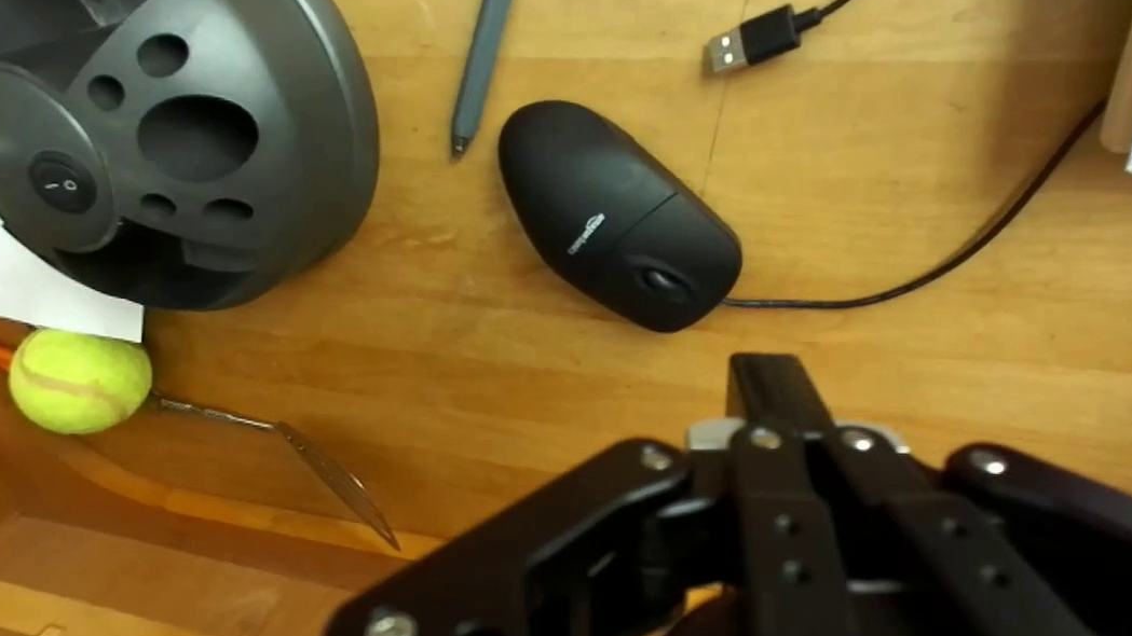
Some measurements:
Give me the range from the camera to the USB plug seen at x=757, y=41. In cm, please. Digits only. 25.9
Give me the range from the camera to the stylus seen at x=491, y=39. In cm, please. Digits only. 28.9
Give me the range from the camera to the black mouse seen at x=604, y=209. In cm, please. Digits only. 28.7
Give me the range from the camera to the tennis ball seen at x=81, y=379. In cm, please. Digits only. 40.8
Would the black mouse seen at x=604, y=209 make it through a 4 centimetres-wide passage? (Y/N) N.
